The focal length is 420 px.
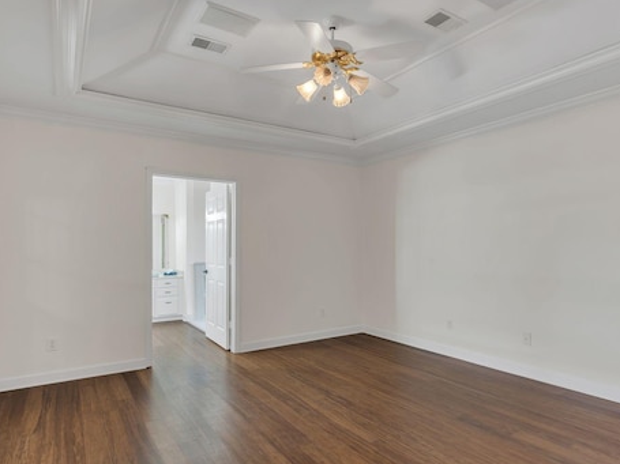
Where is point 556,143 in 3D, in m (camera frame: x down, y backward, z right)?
(-0.83, -3.94, 2.34)

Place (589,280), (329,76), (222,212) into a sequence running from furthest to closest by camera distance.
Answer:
(222,212) → (589,280) → (329,76)

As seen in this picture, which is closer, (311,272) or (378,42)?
(378,42)

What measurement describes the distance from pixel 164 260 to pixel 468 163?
5.97 metres

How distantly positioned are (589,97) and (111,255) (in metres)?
4.79

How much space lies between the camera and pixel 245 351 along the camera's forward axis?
203 inches

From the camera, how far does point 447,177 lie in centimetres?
500

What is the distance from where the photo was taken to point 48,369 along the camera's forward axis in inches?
160

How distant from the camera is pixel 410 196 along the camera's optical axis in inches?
216

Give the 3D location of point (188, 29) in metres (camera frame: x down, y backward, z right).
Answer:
(-1.49, -3.22, -0.89)

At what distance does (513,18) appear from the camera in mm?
3028

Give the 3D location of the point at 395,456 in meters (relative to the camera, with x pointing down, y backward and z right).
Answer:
(1.42, -2.56, 0.55)

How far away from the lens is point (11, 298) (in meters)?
3.98

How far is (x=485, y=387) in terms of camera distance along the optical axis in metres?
3.80

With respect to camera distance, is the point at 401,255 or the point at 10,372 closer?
the point at 10,372

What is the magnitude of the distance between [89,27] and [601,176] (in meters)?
4.11

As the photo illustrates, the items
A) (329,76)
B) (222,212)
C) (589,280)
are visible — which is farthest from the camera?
(222,212)

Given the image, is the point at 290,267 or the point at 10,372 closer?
the point at 10,372

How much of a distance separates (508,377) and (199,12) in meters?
4.18

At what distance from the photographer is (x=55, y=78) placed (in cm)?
342

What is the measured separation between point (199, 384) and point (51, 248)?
1955 millimetres

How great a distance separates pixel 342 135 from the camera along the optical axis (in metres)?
5.35

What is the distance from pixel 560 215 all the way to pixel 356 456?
2911 mm
